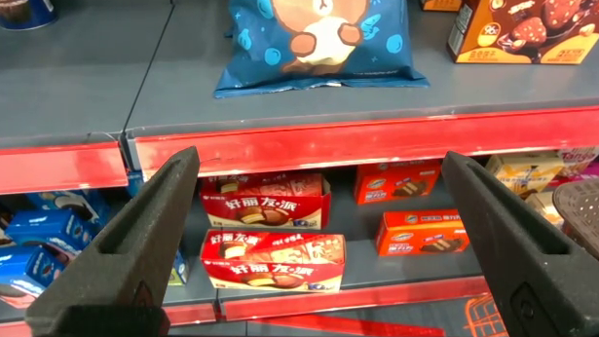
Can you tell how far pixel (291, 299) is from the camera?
About 22.4 in

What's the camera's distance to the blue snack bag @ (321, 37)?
About 9.9 in

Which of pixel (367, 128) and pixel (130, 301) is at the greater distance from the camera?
Pixel (367, 128)

